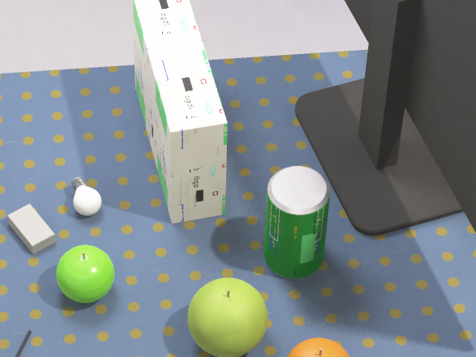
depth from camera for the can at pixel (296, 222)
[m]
1.81
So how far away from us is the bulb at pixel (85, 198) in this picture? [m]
1.92
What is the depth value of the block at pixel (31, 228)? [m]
1.91
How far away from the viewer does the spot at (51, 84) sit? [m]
2.06
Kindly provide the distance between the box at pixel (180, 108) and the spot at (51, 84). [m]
0.28
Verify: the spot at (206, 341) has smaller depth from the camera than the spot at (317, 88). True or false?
true
